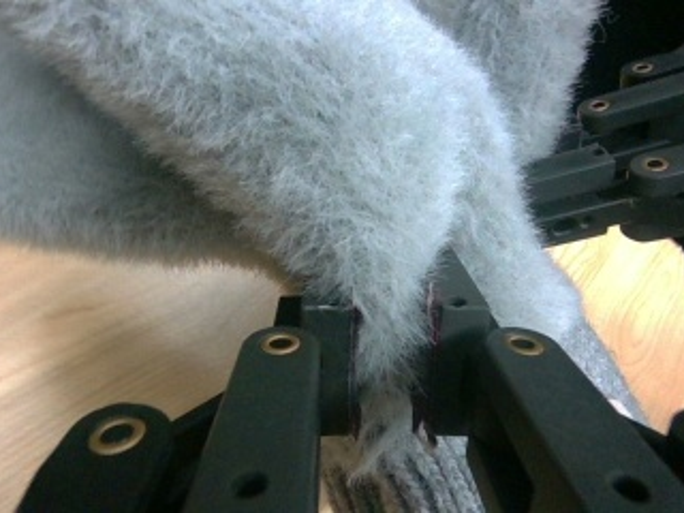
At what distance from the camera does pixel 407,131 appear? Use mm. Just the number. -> 86
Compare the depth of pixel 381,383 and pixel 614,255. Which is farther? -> pixel 614,255
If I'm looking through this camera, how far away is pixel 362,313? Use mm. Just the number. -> 87
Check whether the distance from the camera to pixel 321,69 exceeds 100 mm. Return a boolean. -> false
